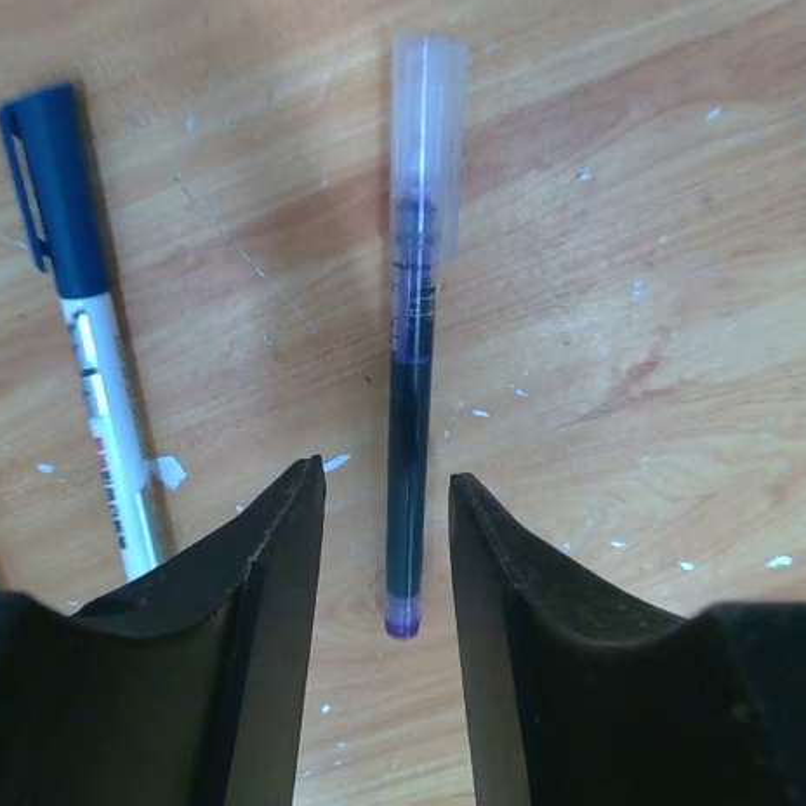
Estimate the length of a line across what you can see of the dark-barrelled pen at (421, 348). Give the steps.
Real size ≈ 14.1 cm
Opposite edges: (414, 635), (430, 38)
Size in pixels = √((430 - 414)² + (635 - 38)²) = 597 px
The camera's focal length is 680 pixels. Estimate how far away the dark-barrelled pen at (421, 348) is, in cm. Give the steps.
Depth = focal length · real size / size in pixels = 680 · 14.1 / 597 = 16.1 cm
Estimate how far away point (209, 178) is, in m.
0.144
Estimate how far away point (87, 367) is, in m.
0.146
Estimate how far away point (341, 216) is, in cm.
14.7
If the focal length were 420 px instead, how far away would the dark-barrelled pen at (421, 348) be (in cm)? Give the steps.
Depth = focal length · real size / size in pixels = 420 · 14.1 / 597 = 9.9 cm
